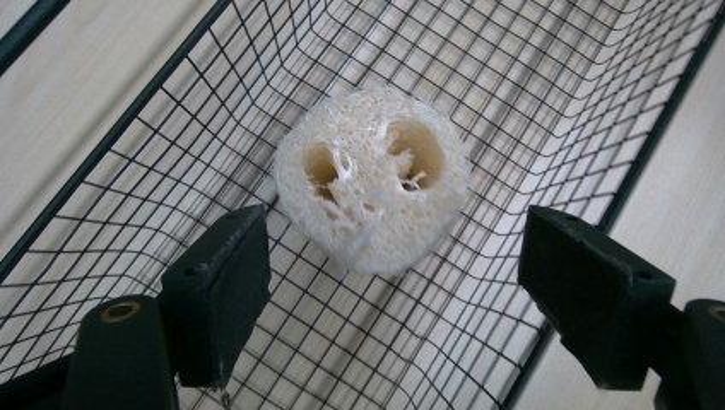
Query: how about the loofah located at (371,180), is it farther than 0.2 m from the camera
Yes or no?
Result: no
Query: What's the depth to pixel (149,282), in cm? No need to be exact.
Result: I'd say 18 cm.
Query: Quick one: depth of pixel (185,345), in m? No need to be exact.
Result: It's 0.07 m away.
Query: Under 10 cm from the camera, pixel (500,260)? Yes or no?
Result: no
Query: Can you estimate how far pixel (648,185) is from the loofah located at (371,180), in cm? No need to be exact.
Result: Estimated: 19 cm.
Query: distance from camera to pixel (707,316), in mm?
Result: Depth: 60 mm.
